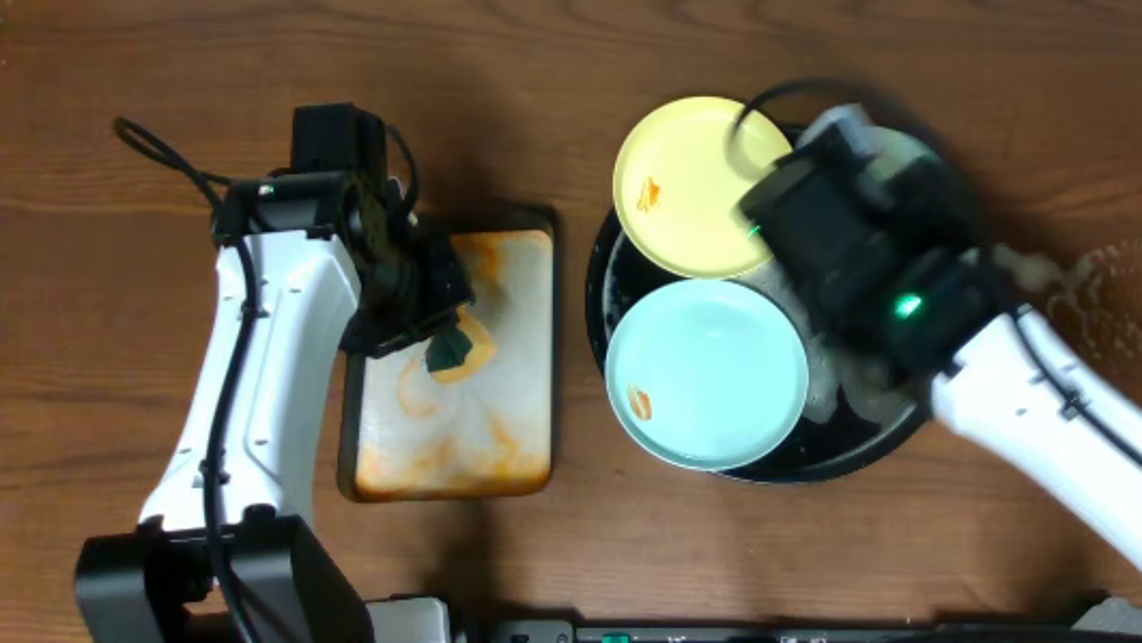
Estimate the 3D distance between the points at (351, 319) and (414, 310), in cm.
5.3
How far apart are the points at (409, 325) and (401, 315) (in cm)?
1.8
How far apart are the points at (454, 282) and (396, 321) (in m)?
0.050
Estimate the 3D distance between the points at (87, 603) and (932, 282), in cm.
42.0
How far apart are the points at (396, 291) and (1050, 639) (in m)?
0.518
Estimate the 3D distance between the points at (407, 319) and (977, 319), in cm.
41.5
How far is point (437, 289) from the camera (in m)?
0.729
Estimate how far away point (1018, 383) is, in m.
0.485
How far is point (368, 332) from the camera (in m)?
0.727
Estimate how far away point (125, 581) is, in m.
0.405
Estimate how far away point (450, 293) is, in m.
0.727
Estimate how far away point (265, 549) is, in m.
0.408
